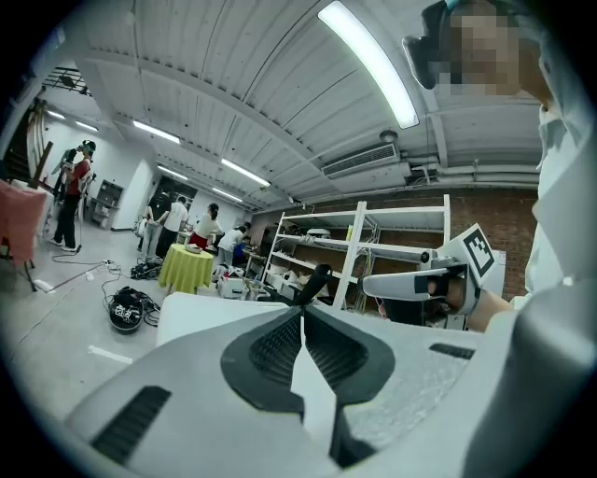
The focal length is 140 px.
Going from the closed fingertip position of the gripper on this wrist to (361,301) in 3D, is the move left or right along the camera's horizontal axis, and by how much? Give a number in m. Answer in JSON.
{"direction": "right", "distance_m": 0.899}

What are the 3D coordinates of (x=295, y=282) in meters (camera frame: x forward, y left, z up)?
(2.383, 0.090, -0.778)

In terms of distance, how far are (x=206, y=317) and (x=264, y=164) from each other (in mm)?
3471

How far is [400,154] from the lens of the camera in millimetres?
1639

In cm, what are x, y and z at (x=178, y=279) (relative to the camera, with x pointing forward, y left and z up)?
(135.2, 145.7, -50.5)

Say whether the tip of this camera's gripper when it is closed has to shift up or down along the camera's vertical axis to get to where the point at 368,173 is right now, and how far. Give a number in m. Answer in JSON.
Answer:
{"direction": "up", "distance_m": 1.050}

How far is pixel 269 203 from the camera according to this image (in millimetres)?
5744

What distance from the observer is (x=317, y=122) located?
1.706 m

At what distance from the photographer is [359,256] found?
2211 millimetres

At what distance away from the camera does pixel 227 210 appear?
5.568m

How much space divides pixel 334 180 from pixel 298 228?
3.956 ft

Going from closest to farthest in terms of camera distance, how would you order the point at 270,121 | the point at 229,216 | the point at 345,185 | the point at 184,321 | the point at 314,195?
the point at 184,321 < the point at 270,121 < the point at 345,185 < the point at 314,195 < the point at 229,216

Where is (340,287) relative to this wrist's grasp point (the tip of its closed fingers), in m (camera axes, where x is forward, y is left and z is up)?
(1.504, -0.466, -0.542)

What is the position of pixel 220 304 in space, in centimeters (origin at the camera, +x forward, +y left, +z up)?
(56.1, 36.3, -30.7)

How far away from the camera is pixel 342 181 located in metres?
2.426

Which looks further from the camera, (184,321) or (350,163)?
(350,163)

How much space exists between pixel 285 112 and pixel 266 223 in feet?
13.644

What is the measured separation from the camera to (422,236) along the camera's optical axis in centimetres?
160.4

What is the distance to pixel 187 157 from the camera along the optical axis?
3357 millimetres

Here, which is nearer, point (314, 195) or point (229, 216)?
point (314, 195)

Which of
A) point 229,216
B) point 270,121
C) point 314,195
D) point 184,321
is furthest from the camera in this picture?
point 229,216

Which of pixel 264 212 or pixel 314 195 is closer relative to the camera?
pixel 314 195

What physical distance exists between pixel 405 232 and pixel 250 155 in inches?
134.94

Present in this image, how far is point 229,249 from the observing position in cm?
318.8

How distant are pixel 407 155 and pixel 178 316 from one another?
280.5 centimetres

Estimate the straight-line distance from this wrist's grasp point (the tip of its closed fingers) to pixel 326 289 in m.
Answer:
2.057

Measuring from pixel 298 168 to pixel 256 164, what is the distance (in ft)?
3.713
